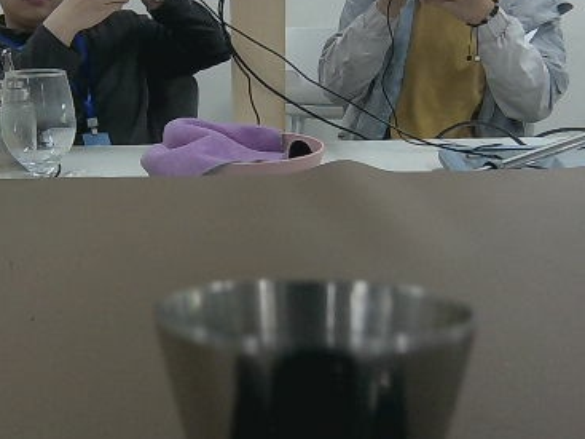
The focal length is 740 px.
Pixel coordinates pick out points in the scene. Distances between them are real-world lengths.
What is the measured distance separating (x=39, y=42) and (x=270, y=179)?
2.488 feet

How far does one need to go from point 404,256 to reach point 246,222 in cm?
12.8

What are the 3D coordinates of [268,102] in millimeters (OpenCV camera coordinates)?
(-41, -201, 1272)

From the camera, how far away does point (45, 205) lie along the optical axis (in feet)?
1.96

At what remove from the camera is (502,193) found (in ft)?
2.07

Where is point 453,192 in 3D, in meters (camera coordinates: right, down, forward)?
(0.136, -0.023, 0.638)

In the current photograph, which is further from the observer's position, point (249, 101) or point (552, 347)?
point (249, 101)

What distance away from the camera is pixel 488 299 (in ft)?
1.39

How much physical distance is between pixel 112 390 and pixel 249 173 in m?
0.46

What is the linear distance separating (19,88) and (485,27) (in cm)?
89.8

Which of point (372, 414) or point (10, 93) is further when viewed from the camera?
point (10, 93)

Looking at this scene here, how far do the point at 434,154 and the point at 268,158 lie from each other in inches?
19.51

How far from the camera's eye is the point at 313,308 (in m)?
0.32

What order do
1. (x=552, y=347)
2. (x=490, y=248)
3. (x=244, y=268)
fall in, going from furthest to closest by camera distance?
(x=490, y=248), (x=244, y=268), (x=552, y=347)

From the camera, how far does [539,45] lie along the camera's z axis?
149.5 centimetres

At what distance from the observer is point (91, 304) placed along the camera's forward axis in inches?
16.15

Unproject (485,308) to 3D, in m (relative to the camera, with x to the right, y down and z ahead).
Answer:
(0.103, 0.047, 0.412)

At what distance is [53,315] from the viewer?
1.299ft

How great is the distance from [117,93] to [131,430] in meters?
1.28

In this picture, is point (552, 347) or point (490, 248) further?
point (490, 248)

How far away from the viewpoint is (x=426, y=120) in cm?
157.2

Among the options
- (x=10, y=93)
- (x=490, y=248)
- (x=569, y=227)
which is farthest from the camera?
(x=10, y=93)

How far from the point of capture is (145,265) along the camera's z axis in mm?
468
